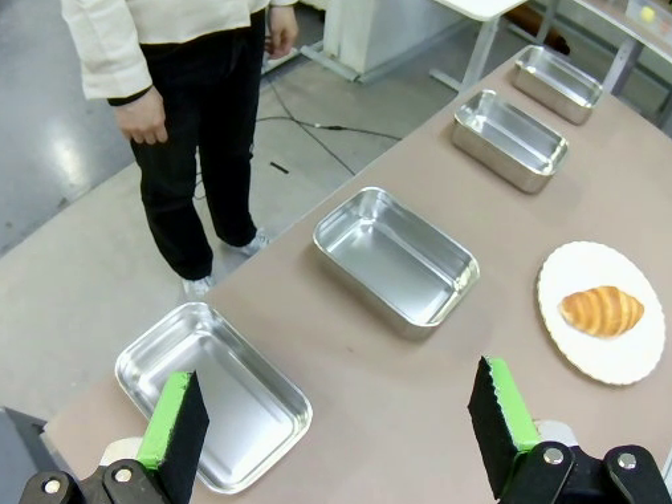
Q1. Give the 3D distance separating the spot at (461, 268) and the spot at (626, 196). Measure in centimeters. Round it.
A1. 42

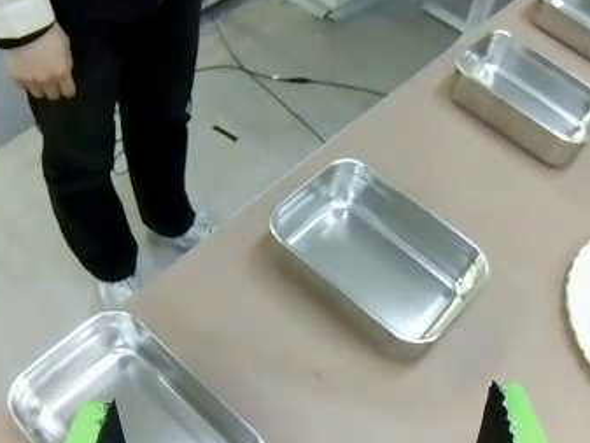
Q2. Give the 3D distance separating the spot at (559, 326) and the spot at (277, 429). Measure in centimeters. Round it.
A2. 30

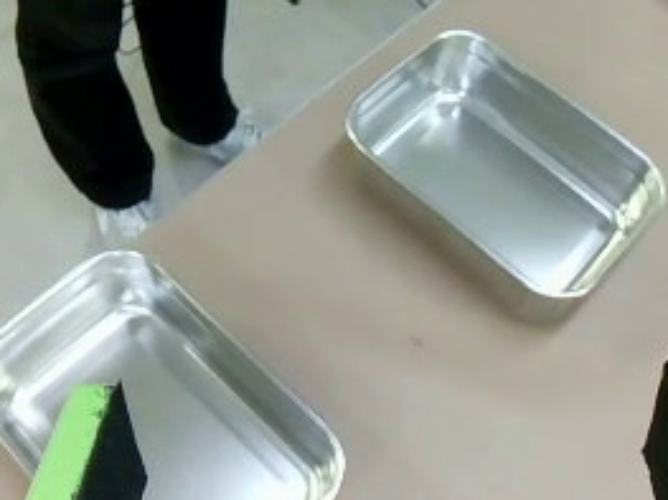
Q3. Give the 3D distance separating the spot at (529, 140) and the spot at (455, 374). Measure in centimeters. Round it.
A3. 17

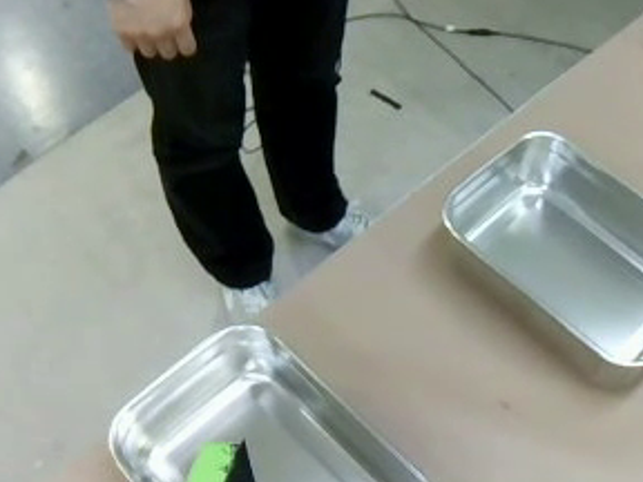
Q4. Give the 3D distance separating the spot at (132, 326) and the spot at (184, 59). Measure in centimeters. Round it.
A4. 74

